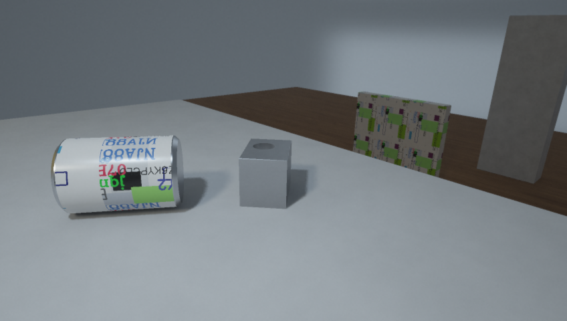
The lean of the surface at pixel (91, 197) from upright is 14°.
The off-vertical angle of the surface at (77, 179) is 15°.
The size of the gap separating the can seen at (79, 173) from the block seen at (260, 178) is 2.3 inches.
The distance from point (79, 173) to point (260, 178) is 6.6 inches.
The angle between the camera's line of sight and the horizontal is 20°.
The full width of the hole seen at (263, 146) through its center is 1.0 inches.
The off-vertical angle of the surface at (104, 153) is 53°.
